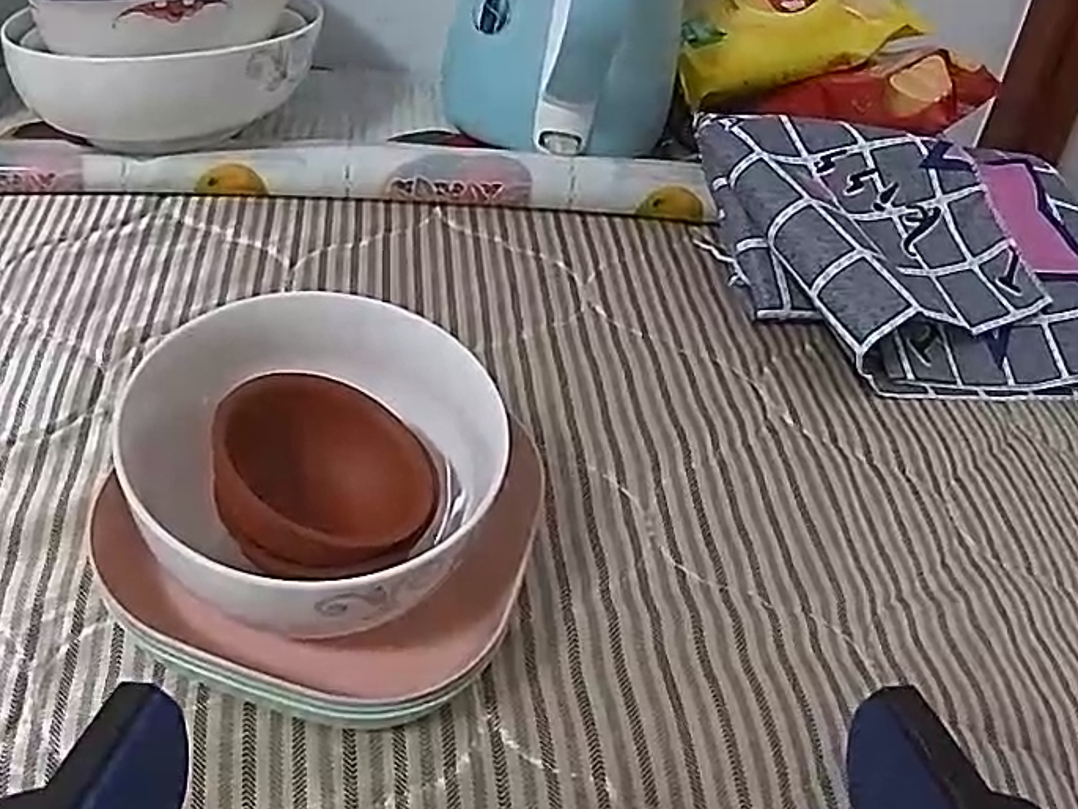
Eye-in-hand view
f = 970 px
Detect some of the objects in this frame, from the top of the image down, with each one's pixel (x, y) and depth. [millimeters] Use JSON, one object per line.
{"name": "red snack bag", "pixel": [927, 92], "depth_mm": 530}
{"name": "white bowl", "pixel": [170, 103], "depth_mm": 459}
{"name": "white bowl", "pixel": [403, 359], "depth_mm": 326}
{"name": "brown bowl", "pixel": [313, 476], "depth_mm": 307}
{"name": "pink plate", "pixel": [430, 649], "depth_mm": 282}

